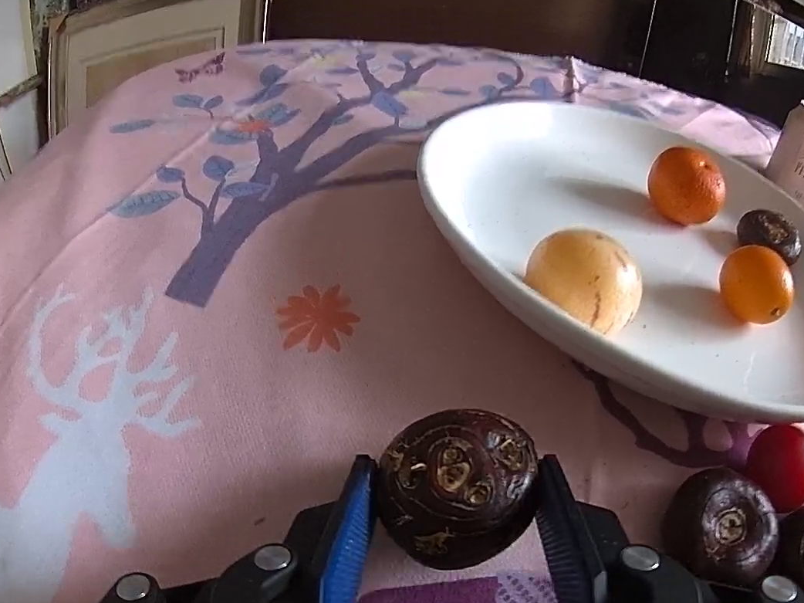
To put the yellow-brown round fruit at column 582, row 270 where the dark brown passion fruit at column 458, row 472 is, should it go right or left in the photo?
Left

Hey, can you tell me whether the yellow-brown round fruit at column 582, row 270 is closer to the camera or farther from it than the white oval plate at column 509, row 173?
Closer

Going from the dark brown passion fruit at column 458, row 472 to the white oval plate at column 509, row 173, what are the camera-frame left/right, up/down and forward/back distances?
Right by 3.0 cm / up by 12.7 cm / forward by 14.2 cm

Vertically in the image, from the yellow-brown round fruit at column 582, row 270 to the white oval plate at column 509, row 173: up or down?
Up

From what you can see, is the dark brown passion fruit at column 458, row 472 too wide to fit between fingers opened to 6 cm?
No

